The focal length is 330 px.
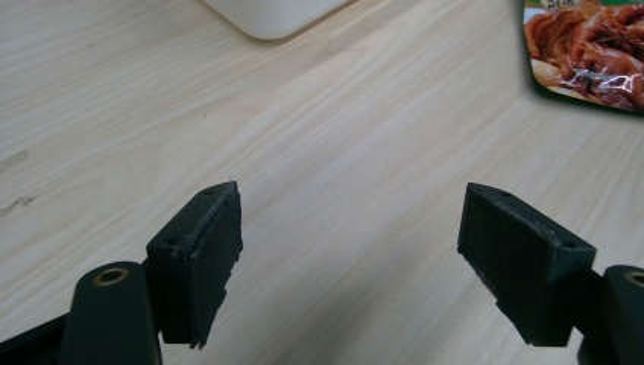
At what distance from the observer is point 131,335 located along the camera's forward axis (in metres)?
0.050

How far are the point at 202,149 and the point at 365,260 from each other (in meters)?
0.094

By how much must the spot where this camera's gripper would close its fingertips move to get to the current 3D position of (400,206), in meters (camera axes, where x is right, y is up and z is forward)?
(0.026, -0.004, 0.039)

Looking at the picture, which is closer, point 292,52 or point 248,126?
point 248,126

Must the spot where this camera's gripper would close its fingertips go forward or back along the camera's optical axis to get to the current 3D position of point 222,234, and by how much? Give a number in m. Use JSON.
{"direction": "back", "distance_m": 0.029}

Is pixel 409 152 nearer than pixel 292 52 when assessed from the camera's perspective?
Yes

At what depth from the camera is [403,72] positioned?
196 mm

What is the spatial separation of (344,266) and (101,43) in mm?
196

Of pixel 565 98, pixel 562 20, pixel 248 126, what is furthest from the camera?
pixel 562 20

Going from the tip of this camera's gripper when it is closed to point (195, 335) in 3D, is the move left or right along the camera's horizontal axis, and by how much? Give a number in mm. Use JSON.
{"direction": "left", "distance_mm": 37}

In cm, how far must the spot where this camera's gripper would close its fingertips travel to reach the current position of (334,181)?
4.5

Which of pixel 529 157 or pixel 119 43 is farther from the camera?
pixel 119 43

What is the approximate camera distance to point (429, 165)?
0.537ft

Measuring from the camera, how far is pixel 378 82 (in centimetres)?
19.1

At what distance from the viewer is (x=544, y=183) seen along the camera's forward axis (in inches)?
6.34

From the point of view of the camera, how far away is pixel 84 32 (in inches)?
7.93

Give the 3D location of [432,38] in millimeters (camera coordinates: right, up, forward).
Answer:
(72, 93, 212)

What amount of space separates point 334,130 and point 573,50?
157 millimetres

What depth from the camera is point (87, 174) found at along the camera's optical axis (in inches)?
6.02

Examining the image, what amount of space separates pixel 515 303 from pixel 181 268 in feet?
0.248

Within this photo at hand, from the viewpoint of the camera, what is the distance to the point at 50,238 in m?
0.137

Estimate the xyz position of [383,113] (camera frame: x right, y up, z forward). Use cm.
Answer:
(3.4, 3.7, 17.9)

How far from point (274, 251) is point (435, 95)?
12.6 centimetres

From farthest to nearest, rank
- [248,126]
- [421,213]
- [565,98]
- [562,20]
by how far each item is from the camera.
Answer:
1. [562,20]
2. [565,98]
3. [248,126]
4. [421,213]

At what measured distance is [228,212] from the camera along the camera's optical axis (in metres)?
0.088

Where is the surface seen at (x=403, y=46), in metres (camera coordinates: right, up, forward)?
(0.052, 0.086, 0.208)

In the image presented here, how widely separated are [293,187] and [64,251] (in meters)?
0.099
